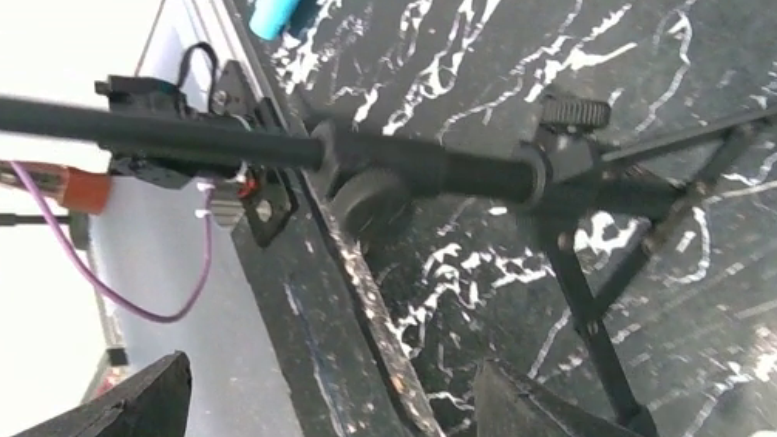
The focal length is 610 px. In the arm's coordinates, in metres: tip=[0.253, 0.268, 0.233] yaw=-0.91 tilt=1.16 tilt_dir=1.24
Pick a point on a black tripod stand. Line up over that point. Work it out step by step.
Black tripod stand: pixel (559, 176)
Where the gripper would land: (693, 332)
Gap right in the image ≈ 0.009 m (measured parallel to the ground, though from here the point appears left of the landing spot)
Gap up in the image ≈ 0.057 m
Image right, in the arm's axes = (cos(yaw), sin(yaw)) = (cos(-0.91), sin(-0.91)) = (0.614, -0.790)
Image up, in the arm's axes = (-sin(yaw), cos(yaw)) = (0.790, 0.614)
Move = gap right * image right + gap up * image up = 0.009 * (0.614, -0.790) + 0.057 * (0.790, 0.614) = (0.051, 0.028) m
Target = tip + move = (0.253, 0.268) + (0.051, 0.028) = (0.304, 0.296) m
Distance to move = sqrt(0.051^2 + 0.028^2) = 0.058 m
Lined up already (within 0.02 m)? 0.058 >= 0.02, so no
